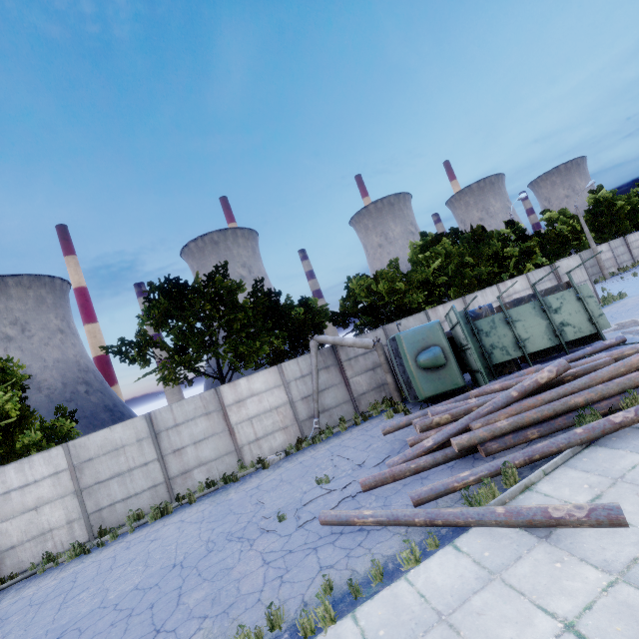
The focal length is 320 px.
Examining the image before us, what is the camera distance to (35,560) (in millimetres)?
11352

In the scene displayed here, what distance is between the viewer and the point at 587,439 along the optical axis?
6.73 metres

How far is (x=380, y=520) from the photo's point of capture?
6543mm

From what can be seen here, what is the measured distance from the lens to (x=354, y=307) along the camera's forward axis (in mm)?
20469

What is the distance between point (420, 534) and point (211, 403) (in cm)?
1046

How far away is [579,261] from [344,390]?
19793mm

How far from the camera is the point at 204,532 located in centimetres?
930

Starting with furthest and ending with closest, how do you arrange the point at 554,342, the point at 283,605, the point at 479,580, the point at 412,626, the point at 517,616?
the point at 554,342 → the point at 283,605 → the point at 479,580 → the point at 412,626 → the point at 517,616

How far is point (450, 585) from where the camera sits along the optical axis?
4.73 metres

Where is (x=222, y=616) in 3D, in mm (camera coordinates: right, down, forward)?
(-1757, 5360, 5766)

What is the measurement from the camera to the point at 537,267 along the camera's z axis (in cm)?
2445

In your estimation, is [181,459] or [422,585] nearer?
[422,585]

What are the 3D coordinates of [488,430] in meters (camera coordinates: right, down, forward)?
(4.15, 2.73, 7.84)

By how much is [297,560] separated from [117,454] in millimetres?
9647

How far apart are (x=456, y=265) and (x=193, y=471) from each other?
21.0 m

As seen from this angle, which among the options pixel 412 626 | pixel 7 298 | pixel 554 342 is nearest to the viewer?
pixel 412 626

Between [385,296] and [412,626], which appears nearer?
[412,626]

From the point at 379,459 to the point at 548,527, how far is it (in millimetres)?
5079

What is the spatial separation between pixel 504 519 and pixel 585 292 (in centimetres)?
1215

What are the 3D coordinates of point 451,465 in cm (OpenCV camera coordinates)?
(334, 369, 807)

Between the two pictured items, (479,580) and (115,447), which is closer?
(479,580)

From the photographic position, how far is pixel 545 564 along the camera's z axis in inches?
178

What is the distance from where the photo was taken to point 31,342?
246 feet
